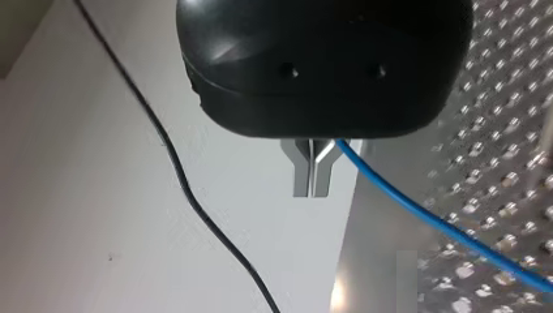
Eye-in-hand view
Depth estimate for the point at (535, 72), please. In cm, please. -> 27.0 centimeters
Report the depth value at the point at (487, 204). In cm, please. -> 24.0 centimeters
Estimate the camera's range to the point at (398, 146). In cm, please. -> 28.0 centimeters
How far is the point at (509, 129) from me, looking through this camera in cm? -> 25.7 centimeters
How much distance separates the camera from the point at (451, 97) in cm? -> 28.4 centimeters
